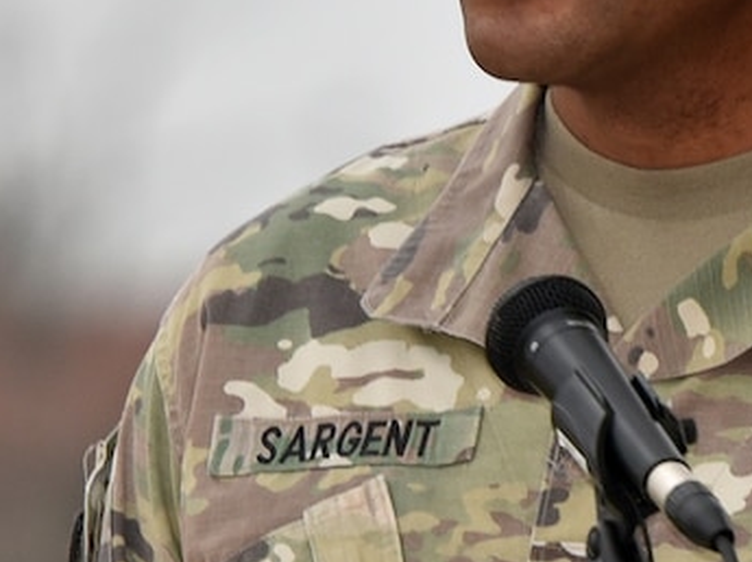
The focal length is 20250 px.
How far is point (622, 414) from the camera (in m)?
7.95
